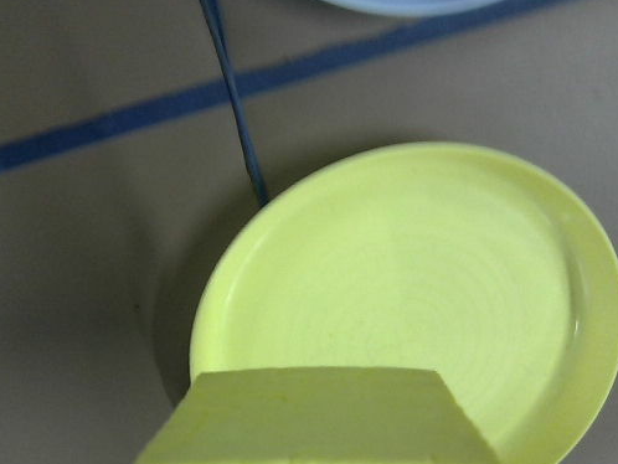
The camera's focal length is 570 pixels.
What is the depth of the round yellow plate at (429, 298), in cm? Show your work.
True span ≈ 18.7 cm
Edge pixels: (247, 227), (617, 367)
Apparent span = √((617 - 247)² + (367 - 227)²) = 396 px
Distance from the camera = focal length × true span / apparent span = 570 × 18.7 / 396 = 26.9 cm
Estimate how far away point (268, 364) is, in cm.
27.4
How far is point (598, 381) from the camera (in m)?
0.275
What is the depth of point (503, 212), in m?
0.253
